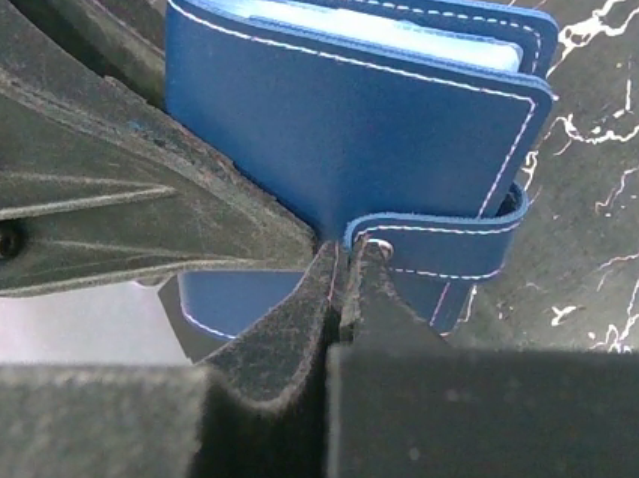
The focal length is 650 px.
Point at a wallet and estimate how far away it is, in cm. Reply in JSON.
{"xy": [366, 93], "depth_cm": 12.0}
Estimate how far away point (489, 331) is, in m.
0.38
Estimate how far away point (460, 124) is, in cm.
12.2
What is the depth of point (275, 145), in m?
0.13
